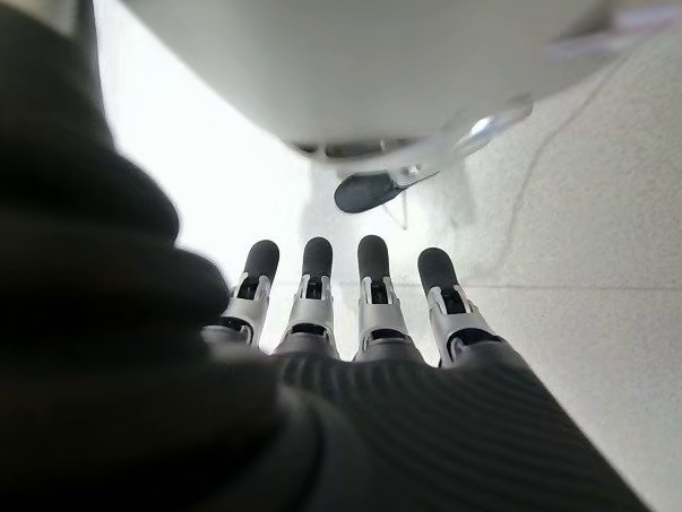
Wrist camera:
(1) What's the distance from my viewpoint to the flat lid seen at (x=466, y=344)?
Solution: I can't see the flat lid here.
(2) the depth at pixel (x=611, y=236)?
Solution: roughly 51.5 cm
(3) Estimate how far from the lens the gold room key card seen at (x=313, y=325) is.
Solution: I can't spot any gold room key card.
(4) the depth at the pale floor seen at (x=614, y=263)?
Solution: roughly 52.0 cm
